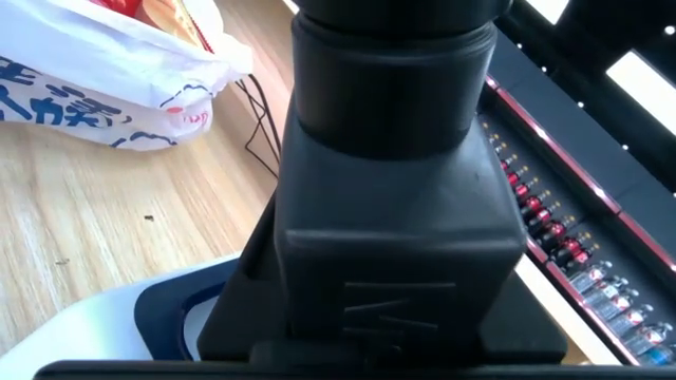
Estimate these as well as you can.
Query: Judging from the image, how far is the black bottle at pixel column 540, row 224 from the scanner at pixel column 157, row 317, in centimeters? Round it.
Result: 179 centimetres.
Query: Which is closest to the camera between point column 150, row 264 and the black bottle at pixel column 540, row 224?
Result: Point column 150, row 264.
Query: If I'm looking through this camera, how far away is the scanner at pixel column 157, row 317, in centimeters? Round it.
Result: 10 centimetres.
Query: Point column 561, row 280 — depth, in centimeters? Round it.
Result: 150 centimetres.
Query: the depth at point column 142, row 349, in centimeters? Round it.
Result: 9 centimetres.
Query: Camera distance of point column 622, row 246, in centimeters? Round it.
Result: 150 centimetres.
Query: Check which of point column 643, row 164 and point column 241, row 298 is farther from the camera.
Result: Point column 643, row 164.
